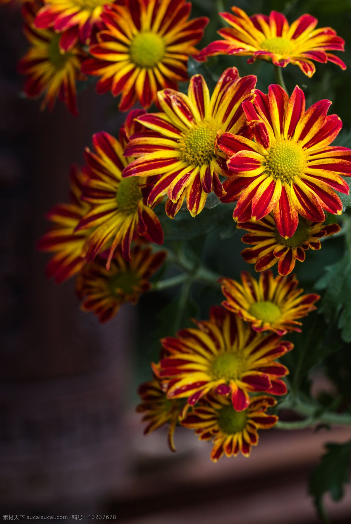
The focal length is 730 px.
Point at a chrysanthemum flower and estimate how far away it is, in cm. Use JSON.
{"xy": [276, 40], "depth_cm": 27.8}
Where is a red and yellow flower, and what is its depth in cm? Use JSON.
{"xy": [115, 202], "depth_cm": 28.9}
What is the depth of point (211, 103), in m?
0.265
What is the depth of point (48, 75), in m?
0.344
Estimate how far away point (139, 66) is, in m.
0.308
